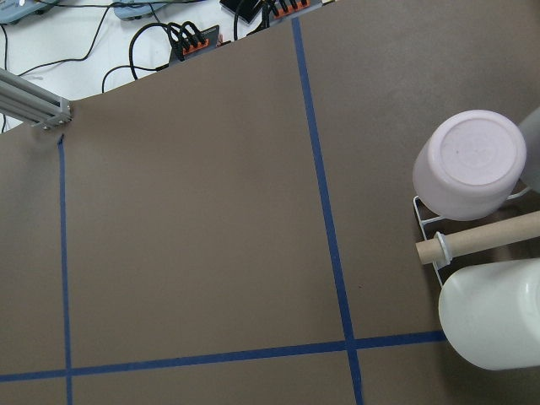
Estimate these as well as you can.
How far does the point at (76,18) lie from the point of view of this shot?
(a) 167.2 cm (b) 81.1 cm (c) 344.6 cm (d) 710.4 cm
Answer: b
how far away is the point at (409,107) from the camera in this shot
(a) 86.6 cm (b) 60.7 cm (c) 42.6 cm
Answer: c
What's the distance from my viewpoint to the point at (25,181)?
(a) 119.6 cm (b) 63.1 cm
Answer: b
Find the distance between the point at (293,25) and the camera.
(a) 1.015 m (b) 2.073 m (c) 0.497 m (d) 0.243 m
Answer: c
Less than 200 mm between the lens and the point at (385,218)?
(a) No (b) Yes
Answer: a
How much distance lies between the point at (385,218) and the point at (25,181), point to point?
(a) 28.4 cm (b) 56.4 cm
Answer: b
